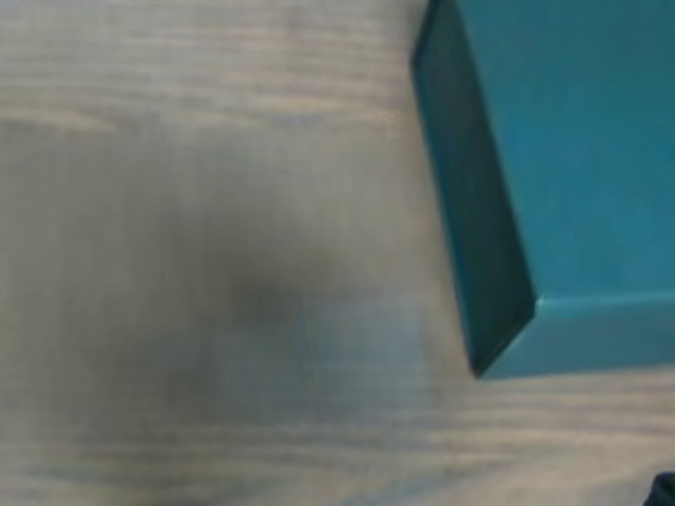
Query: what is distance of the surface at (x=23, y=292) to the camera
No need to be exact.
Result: 32 cm
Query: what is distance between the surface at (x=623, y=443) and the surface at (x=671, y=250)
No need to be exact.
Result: 10 cm
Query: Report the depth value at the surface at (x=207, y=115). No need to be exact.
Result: 37 cm
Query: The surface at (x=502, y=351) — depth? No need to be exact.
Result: 29 cm
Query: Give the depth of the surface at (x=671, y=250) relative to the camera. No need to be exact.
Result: 27 cm
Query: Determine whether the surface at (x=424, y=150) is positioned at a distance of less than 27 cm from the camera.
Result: No
